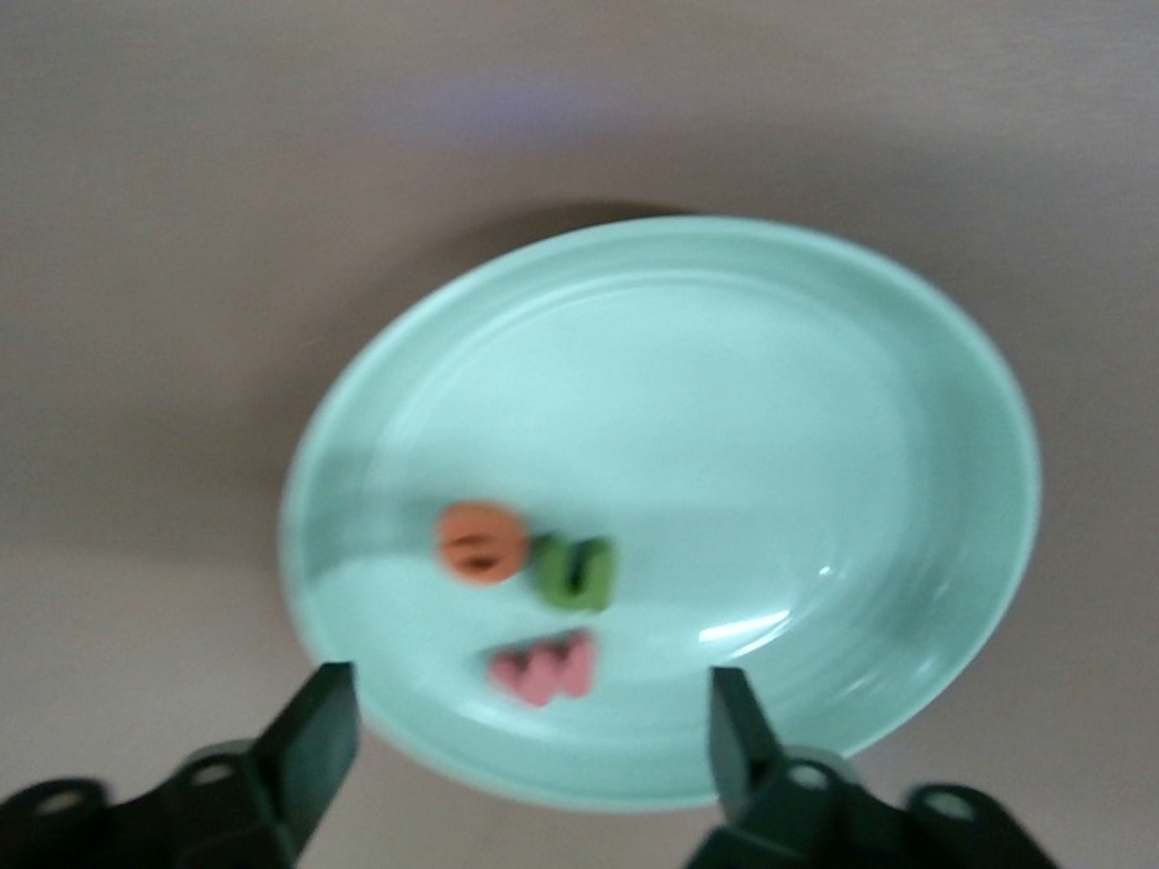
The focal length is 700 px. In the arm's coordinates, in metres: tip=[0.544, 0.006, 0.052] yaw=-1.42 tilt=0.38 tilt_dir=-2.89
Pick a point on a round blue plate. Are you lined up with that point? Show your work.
Round blue plate: pixel (743, 399)
Spot straight below the gripper: (538, 560)
Error right in the image ≈ 0.056 m
Error up in the image ≈ 0.050 m
Image right, in the arm's axes = (cos(yaw), sin(yaw)) = (cos(-1.42), sin(-1.42)) = (0.150, -0.989)
Image up, in the arm's axes = (-sin(yaw), cos(yaw)) = (0.989, 0.150)
Move = error right * image right + error up * image up = 0.056 * (0.150, -0.989) + 0.050 * (0.989, 0.150) = (0.058, -0.048) m
Target = tip + move = (0.544, 0.006) + (0.058, -0.048) = (0.602, -0.042) m
Distance to move = sqrt(0.058^2 + (-0.048)^2) = 0.075 m
Lined up (within 0.02 m)? 0.075 >= 0.02, so no
